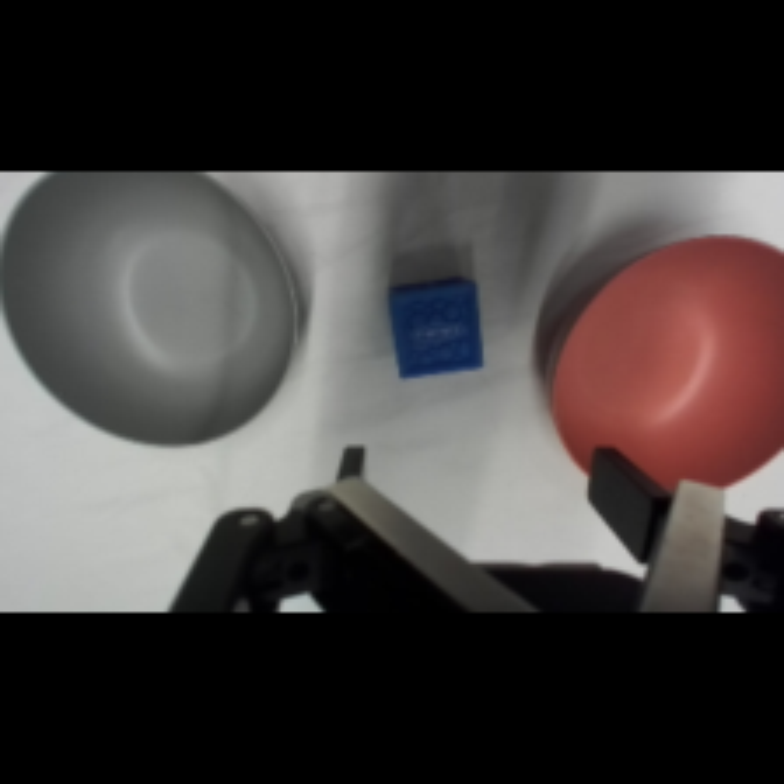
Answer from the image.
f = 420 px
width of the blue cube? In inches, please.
2.0 inches.
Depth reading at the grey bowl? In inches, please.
12.2 inches.
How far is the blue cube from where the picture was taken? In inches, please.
10.7 inches.
